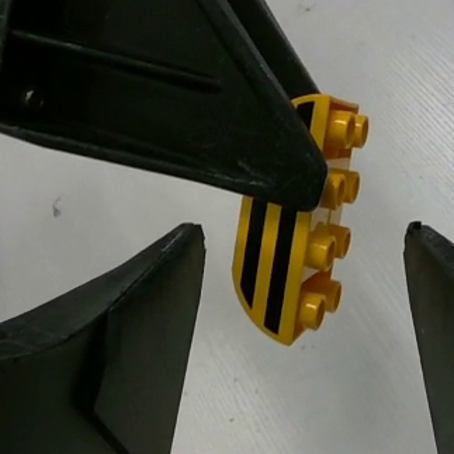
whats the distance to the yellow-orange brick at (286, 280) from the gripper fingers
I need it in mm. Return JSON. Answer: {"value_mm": 15}
